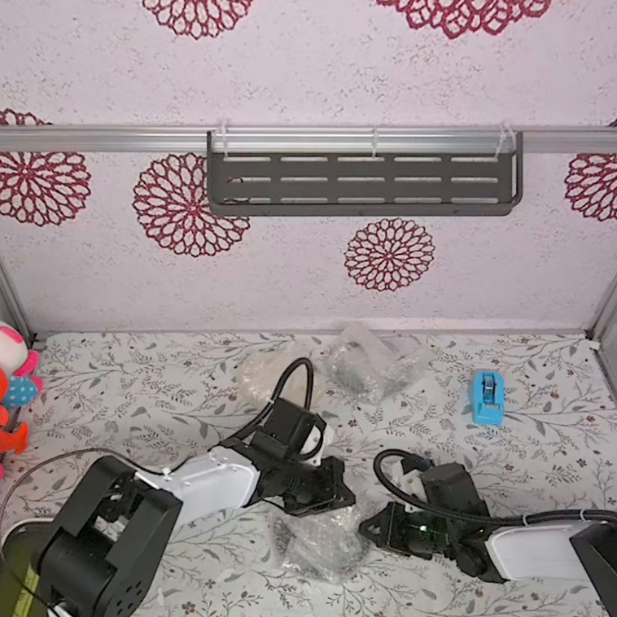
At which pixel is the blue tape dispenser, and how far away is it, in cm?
(488, 389), 109.8 cm
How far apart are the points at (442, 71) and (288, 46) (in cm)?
22.8
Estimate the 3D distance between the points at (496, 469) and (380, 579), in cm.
29.4
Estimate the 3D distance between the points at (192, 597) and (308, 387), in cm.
35.7
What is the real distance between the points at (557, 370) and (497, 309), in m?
0.173
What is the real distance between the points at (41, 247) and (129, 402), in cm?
32.8
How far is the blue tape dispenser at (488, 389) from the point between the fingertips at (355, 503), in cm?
35.5
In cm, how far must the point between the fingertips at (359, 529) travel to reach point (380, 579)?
8.2
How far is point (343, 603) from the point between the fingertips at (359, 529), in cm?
11.8
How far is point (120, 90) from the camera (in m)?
0.901
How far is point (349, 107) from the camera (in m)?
0.929
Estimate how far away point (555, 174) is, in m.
1.019
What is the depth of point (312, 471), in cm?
85.0
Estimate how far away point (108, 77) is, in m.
0.889
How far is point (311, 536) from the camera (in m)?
0.903
